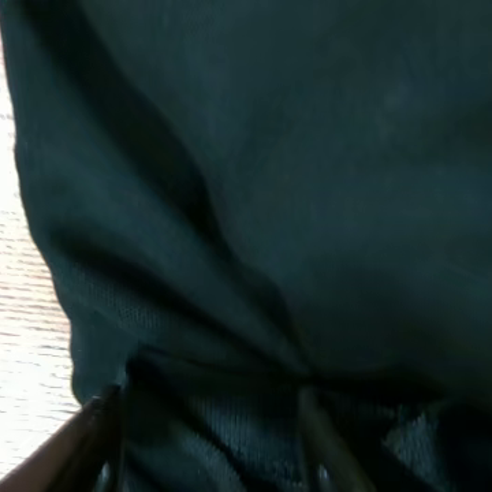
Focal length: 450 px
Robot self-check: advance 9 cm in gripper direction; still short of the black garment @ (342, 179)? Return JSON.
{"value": false}
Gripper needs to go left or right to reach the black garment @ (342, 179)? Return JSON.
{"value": "right"}
